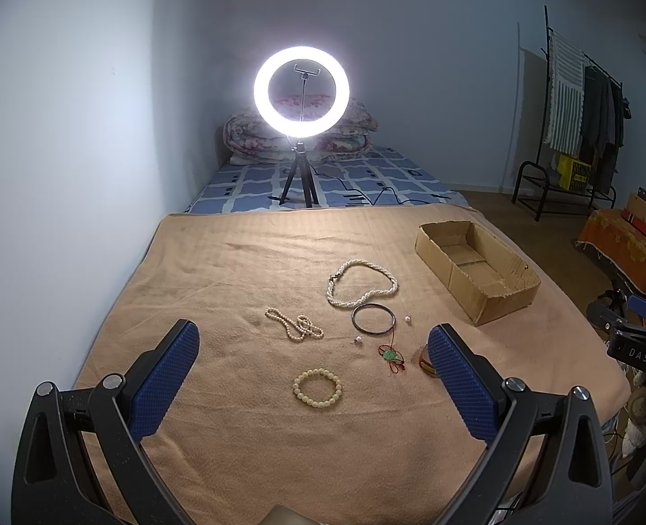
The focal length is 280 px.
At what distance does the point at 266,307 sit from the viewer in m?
0.457

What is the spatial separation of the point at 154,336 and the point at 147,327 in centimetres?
2.7

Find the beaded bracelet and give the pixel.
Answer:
(317, 387)

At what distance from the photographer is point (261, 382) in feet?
1.109

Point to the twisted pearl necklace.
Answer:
(362, 284)

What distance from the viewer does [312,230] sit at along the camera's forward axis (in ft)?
2.225

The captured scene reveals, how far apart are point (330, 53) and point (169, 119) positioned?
1.222 m

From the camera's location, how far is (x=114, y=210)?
443 millimetres

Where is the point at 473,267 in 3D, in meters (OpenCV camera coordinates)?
(0.334, 0.014, 0.552)

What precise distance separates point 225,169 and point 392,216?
86.9 centimetres

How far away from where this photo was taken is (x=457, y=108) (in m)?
1.625

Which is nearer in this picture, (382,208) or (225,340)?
(225,340)

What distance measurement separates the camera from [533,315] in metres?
0.424

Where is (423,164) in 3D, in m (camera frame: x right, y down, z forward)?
(0.751, -0.713, 1.869)

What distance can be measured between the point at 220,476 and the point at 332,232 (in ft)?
1.855

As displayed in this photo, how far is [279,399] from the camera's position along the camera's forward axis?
320mm

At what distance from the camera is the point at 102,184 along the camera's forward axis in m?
0.393

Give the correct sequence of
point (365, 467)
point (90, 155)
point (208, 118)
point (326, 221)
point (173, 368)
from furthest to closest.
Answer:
1. point (208, 118)
2. point (326, 221)
3. point (90, 155)
4. point (365, 467)
5. point (173, 368)
